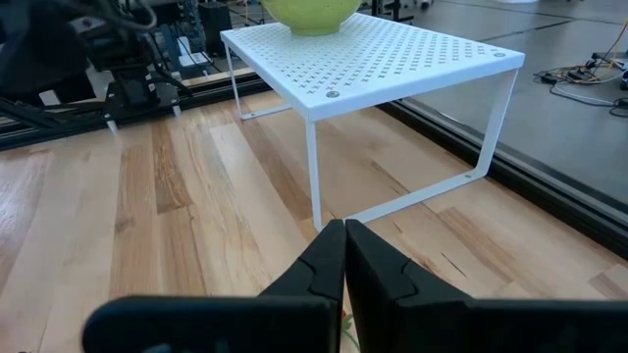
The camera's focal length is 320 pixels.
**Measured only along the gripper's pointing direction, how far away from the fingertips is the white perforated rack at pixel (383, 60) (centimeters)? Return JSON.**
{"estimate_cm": 22.7}

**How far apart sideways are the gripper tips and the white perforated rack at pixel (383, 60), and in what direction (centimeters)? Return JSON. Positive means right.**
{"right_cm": 5.3}

